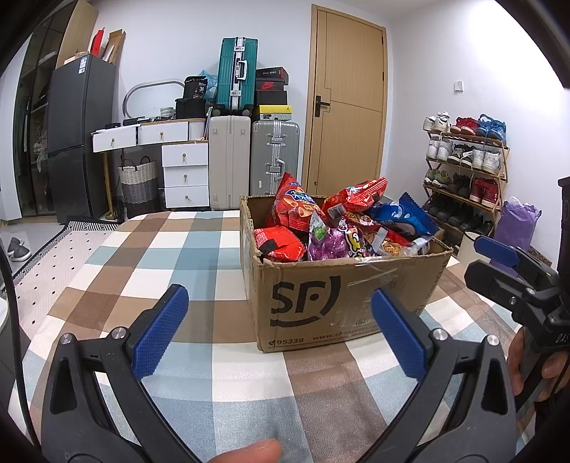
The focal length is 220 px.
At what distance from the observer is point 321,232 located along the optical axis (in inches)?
7.66

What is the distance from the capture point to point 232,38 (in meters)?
1.185

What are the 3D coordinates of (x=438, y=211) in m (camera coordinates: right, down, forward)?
(1.224, -0.095, 1.361)

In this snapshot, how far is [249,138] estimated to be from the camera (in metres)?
1.483

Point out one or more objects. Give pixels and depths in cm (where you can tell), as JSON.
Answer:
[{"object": "dark fridge", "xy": [78, 135]}, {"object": "door", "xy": [349, 103], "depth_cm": 199.0}, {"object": "checked cloth", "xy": [200, 249], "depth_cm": 34.9}, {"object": "shoe rack", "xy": [467, 167]}, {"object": "cardboard box", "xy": [342, 303], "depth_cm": 16.0}]

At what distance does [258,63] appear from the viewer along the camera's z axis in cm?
165.8

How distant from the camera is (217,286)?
10.63 inches

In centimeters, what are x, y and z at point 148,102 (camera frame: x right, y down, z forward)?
(-122.9, -113.1, 154.6)

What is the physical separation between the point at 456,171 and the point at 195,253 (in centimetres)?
181.8

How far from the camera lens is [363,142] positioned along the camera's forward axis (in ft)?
7.213

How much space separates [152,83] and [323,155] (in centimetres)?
186.7

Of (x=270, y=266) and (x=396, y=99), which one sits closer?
(x=270, y=266)

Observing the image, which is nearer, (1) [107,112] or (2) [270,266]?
(2) [270,266]

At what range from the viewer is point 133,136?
1235 mm

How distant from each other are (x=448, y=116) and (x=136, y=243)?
191.9 centimetres

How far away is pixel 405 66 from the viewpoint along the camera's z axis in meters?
1.631

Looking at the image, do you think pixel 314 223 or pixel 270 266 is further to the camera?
pixel 314 223

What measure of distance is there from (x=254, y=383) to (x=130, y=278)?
0.739 feet
